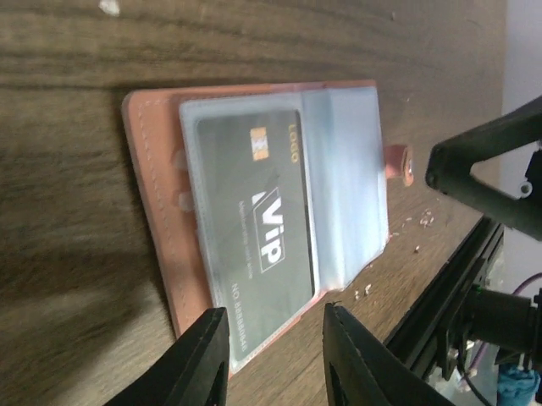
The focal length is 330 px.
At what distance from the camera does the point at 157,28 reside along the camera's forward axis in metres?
0.099

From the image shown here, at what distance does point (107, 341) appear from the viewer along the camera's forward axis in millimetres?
94

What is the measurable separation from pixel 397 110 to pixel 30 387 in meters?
0.239

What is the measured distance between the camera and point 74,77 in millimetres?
83

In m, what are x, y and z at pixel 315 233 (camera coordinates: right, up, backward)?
(0.019, -0.013, -0.152)

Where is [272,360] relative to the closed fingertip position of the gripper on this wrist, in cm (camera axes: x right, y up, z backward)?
(-0.2, -3.5, -5.4)

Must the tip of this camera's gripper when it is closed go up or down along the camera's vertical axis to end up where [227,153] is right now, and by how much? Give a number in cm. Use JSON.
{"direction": "up", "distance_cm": 5.2}

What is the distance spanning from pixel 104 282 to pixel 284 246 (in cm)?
6.7

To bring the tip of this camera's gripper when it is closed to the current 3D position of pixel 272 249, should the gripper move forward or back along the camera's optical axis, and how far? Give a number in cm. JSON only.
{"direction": "forward", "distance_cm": 3.5}

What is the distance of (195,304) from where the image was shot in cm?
10.9

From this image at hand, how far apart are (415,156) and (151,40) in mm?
224

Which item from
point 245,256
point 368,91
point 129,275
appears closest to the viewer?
point 129,275

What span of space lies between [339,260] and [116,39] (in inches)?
5.20

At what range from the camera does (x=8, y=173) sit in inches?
2.94

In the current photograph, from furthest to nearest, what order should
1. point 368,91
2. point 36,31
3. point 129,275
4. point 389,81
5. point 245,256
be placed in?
point 389,81 → point 368,91 → point 245,256 → point 129,275 → point 36,31

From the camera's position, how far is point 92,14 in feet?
0.280

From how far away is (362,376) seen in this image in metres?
0.062

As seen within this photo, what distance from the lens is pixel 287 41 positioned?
5.60 inches

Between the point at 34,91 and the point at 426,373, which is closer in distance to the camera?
the point at 34,91

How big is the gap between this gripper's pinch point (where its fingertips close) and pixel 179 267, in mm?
35

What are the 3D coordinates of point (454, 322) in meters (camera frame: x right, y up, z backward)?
(0.191, -0.124, -0.350)

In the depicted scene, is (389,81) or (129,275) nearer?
(129,275)

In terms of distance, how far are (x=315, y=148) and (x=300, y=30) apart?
0.054 metres

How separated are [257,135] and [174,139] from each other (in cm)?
3.1

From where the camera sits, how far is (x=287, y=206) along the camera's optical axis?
135 mm

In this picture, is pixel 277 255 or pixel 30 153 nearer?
pixel 30 153

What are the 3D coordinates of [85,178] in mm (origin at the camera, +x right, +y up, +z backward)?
(-50, 7, -87)
